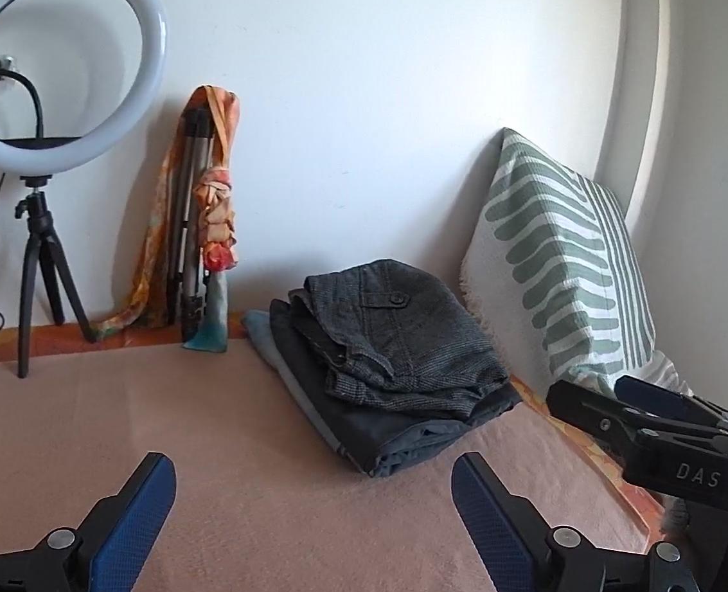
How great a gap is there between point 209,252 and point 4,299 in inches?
12.20

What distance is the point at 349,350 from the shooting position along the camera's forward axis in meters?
0.365

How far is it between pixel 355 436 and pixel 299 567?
0.414ft

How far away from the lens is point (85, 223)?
40.7cm

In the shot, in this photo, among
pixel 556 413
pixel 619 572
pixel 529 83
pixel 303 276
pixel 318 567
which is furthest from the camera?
pixel 529 83

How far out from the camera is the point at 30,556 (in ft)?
0.150

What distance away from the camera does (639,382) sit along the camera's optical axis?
0.699 ft

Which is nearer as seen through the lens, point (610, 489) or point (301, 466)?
point (301, 466)

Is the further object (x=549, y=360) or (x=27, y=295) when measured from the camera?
(x=549, y=360)

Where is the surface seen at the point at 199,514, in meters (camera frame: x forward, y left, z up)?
(0.251, 0.125, -0.167)

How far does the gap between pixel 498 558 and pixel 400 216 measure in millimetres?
645

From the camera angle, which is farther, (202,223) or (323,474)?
(202,223)

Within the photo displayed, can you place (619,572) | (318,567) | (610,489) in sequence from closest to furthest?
(619,572)
(318,567)
(610,489)

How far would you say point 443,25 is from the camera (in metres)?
0.561

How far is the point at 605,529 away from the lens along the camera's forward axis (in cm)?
33.5

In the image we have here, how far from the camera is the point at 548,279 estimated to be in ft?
2.179

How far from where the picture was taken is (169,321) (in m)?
0.496

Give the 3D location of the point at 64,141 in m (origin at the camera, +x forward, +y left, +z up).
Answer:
(0.296, 0.295, 0.173)

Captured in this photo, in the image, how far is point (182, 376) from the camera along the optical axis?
0.404 metres

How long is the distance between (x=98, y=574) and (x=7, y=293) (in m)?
0.529

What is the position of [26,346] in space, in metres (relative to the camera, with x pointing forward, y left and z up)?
(0.317, 0.370, -0.043)

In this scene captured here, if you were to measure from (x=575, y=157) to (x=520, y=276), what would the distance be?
0.495m

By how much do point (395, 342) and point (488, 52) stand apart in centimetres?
60.0
